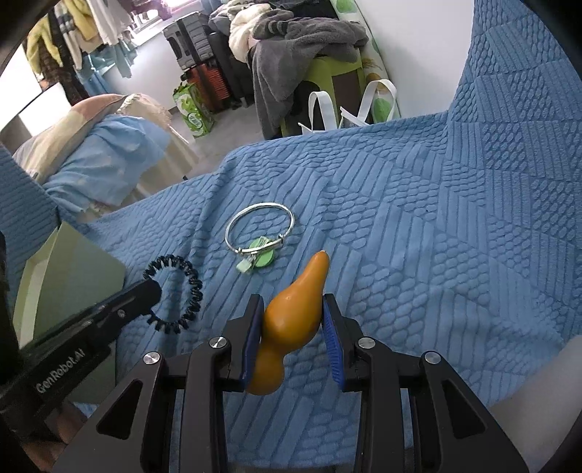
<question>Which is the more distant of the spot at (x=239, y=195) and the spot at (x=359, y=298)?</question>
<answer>The spot at (x=239, y=195).</answer>
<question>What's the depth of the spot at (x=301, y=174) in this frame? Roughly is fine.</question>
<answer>About 24 cm.</answer>
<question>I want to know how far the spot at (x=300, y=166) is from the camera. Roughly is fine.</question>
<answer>About 25 cm.</answer>
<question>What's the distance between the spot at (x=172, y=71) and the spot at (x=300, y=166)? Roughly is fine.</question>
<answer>About 217 cm.</answer>
